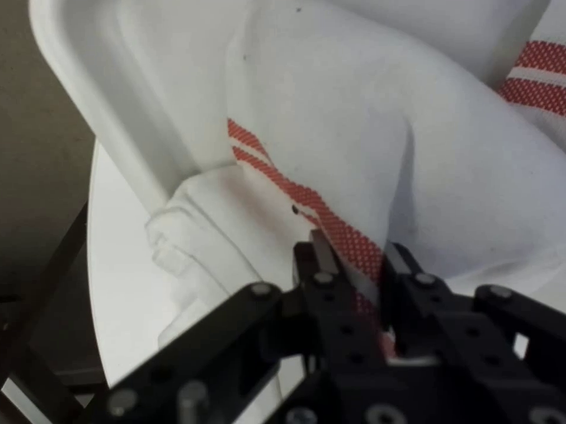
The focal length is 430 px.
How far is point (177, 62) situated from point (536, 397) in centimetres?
17.8

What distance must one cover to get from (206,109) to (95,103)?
1.93 inches

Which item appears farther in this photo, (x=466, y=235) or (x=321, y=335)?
(x=466, y=235)

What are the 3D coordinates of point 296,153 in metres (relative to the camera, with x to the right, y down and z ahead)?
(0.005, -0.023, 0.171)

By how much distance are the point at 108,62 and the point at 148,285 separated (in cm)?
12.7

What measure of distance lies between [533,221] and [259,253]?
105 millimetres

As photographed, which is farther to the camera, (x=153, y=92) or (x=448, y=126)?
(x=153, y=92)

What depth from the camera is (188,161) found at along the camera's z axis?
0.21m

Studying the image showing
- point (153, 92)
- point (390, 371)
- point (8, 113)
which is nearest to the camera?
point (390, 371)

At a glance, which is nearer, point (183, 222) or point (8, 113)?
point (183, 222)

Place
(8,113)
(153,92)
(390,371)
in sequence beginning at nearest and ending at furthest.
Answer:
(390,371) → (153,92) → (8,113)

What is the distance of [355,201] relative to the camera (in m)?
0.16

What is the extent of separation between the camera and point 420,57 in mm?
161

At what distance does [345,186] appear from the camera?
162 millimetres

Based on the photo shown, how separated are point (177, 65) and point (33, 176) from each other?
3.667 feet

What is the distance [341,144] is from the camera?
0.543 ft

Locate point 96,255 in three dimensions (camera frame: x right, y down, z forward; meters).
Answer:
(-0.107, 0.025, 0.245)

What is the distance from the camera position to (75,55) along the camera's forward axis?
0.606 ft

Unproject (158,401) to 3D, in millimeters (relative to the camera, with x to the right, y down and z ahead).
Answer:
(-24, 37, 83)

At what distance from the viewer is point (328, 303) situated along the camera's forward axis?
0.384 feet

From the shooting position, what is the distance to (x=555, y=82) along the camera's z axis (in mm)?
169

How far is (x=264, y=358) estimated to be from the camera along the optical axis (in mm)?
122

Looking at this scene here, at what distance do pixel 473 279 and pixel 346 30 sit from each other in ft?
0.36
